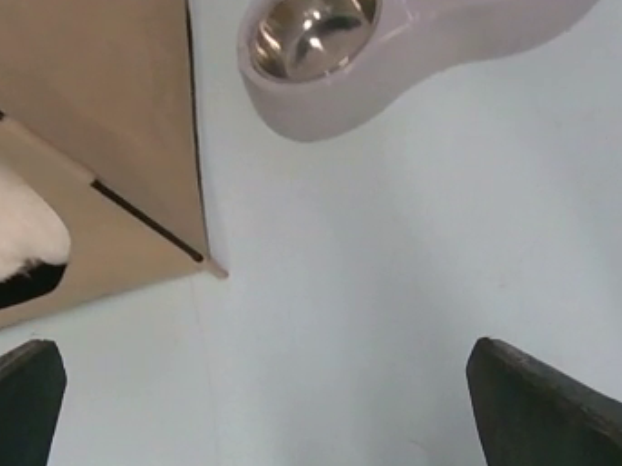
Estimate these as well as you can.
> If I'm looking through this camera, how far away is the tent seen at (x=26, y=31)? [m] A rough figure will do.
Approx. 0.53 m.
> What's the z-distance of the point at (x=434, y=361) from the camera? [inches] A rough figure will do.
Approx. 19 in.
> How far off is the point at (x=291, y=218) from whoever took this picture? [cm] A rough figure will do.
Approx. 58 cm.
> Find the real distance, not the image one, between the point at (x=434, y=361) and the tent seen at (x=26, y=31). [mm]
Approx. 384 mm.
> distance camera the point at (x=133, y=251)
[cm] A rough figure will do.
Approx. 56 cm.
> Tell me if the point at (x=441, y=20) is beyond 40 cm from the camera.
Yes.
